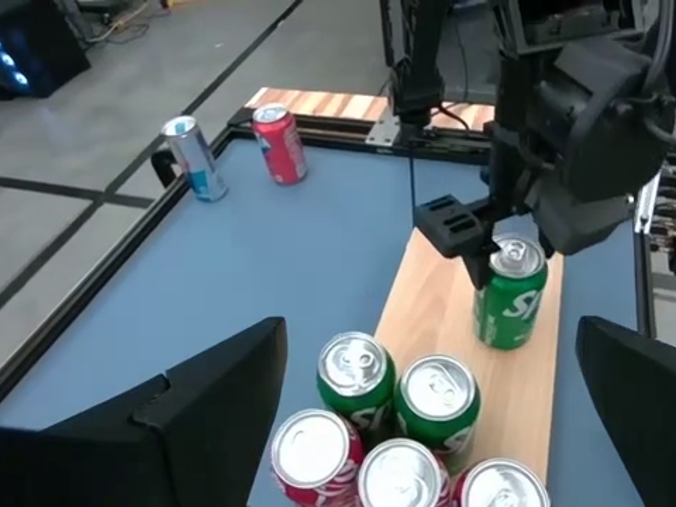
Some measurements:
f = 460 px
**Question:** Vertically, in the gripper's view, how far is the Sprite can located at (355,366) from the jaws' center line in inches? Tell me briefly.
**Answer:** 5.6 inches down relative to the gripper axis.

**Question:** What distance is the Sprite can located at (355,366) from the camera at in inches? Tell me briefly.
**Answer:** 13.8 inches or so.

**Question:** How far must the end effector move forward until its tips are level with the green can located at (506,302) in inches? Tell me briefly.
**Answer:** 11.0 inches from the fingertips.

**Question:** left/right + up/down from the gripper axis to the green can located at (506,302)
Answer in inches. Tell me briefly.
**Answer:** Move the gripper 3.7 inches right and 4.8 inches down.

